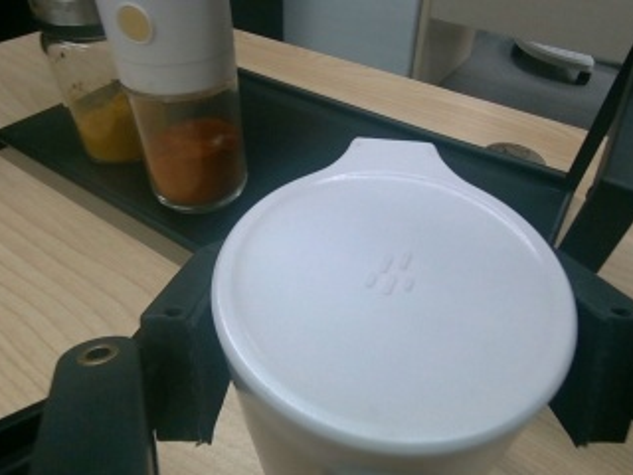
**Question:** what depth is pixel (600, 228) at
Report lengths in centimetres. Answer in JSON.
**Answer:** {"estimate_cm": 9.8}

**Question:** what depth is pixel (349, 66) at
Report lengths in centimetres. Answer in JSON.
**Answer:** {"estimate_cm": 46.5}

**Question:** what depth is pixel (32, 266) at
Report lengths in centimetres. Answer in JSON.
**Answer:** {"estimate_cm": 26.1}

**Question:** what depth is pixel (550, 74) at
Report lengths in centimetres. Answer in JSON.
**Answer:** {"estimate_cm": 192.7}

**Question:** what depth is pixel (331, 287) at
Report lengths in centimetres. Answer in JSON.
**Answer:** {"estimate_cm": 6.2}

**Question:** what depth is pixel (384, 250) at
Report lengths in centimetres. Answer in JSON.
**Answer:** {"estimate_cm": 6.6}

